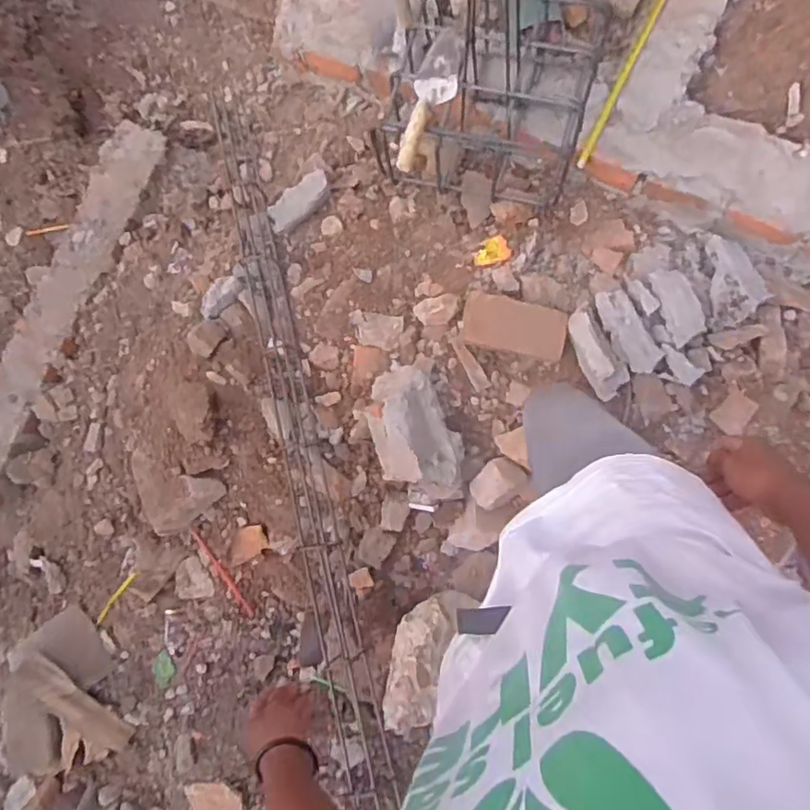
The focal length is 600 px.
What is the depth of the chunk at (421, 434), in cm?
128.1
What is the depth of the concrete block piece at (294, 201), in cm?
135.2
